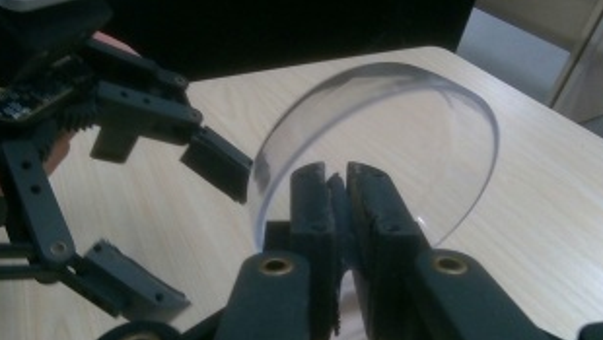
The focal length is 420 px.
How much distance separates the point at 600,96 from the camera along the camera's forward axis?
158.8cm

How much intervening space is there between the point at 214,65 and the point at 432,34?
2.167 ft

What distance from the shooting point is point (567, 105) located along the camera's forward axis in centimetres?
154.9

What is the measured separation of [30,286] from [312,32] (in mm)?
1043

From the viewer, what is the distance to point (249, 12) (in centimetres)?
109.1

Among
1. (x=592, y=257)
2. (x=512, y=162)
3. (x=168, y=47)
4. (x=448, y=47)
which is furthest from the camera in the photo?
(x=448, y=47)

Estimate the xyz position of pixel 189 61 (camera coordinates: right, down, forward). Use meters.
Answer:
(-0.296, -0.289, 1.116)

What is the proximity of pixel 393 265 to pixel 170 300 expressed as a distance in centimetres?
9.5

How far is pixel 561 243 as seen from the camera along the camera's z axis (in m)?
0.323

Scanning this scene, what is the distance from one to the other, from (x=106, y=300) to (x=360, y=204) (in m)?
0.100

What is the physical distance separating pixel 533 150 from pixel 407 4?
0.902 metres

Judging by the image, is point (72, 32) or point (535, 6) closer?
point (72, 32)

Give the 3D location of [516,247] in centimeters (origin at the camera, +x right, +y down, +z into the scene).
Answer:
(16.0, 5.8, 31.6)

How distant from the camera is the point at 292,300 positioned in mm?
60

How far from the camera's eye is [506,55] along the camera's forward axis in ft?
6.541

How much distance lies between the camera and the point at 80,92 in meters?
0.165

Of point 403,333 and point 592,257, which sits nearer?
point 403,333

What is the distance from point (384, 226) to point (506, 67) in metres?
2.188

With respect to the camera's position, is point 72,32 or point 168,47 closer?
point 72,32

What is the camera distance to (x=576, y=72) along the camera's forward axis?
1.456m

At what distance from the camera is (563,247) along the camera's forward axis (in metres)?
0.321

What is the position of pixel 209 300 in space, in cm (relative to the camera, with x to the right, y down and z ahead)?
(-5.6, 7.9, 25.6)

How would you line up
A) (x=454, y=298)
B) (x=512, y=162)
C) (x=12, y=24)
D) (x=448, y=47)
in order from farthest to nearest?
(x=448, y=47) > (x=512, y=162) > (x=12, y=24) > (x=454, y=298)
